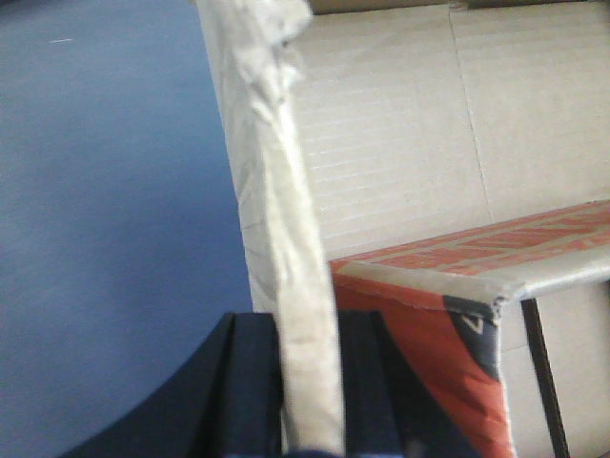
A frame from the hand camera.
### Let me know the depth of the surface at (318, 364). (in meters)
0.084 meters

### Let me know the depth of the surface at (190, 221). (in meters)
0.548 meters

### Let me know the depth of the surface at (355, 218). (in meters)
0.277 meters

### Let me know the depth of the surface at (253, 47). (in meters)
0.087 meters

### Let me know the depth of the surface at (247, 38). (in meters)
0.087 meters

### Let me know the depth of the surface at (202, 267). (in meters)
0.528 meters

